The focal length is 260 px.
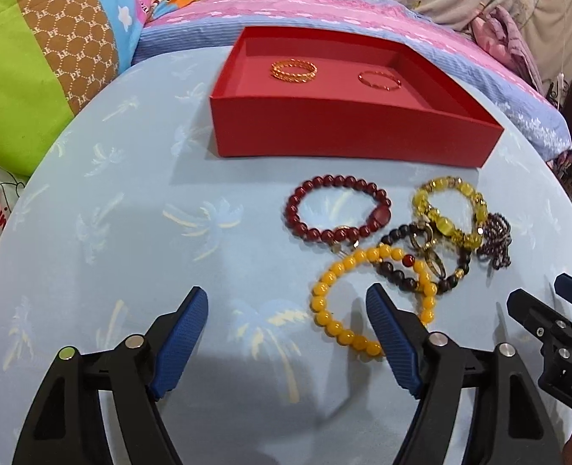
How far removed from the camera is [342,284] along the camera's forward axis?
13.4cm

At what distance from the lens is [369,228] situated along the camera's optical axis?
14.5 centimetres

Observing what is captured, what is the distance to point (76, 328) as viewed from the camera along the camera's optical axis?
4.13 inches

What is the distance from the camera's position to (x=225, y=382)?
10.4 centimetres

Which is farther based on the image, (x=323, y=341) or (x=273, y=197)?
(x=273, y=197)

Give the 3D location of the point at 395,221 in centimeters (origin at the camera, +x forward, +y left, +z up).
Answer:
(15.8, -7.1, 0.6)

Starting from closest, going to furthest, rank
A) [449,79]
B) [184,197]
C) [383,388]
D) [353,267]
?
[383,388]
[353,267]
[184,197]
[449,79]

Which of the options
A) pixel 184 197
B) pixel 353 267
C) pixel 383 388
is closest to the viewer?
pixel 383 388

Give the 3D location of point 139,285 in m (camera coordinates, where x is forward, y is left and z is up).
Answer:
(0.125, 0.080, -0.030)

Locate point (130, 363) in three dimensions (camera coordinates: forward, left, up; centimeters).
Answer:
(6.1, 4.6, -4.0)

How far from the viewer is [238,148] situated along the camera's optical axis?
0.174m

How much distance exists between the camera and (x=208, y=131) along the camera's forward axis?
0.660ft

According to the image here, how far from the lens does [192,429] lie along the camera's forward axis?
0.290 feet

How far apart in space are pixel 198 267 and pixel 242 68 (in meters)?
0.256

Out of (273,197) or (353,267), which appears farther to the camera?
(273,197)

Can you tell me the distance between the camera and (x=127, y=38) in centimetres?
29.7

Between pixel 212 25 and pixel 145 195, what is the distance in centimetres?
40.4

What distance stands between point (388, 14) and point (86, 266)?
1076 millimetres

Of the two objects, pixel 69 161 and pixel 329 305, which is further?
pixel 69 161

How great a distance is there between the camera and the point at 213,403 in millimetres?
97

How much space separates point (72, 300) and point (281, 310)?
0.126m

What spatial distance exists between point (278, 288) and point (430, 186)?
5.29 inches

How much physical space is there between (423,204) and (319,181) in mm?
73
